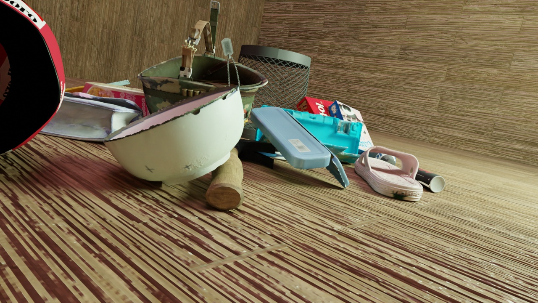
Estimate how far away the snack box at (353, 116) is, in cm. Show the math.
Edge pixels: (335, 100), (369, 147)
Real size ≈ 14.3 cm
Apparent size = √((369 − 335)² + (147 − 100)²) = 58 px
Focal length ≈ 390 px
Distance = focal length × real size / apparent size = 390 × 14.3 / 58 = 96.2 cm
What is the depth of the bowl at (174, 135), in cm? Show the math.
Edge pixels: (113, 157), (242, 102)
Real size ≈ 15.4 cm
Apparent size = √((242 − 113)² + (157 − 102)²) = 140 px
Distance = focal length × real size / apparent size = 390 × 15.4 / 140 = 42.9 cm
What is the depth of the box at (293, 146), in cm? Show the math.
Edge pixels: (256, 107), (344, 188)
Real size ≈ 19.3 cm
Apparent size = √((344 − 256)² + (188 − 107)²) = 120 px
Distance = focal length × real size / apparent size = 390 × 19.3 / 120 = 62.7 cm
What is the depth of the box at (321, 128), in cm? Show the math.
Edge pixels: (282, 109), (362, 126)
Real size ≈ 16.8 cm
Apparent size = √((362 − 282)² + (126 − 109)²) = 82 px
Distance = focal length × real size / apparent size = 390 × 16.8 / 82 = 79.9 cm
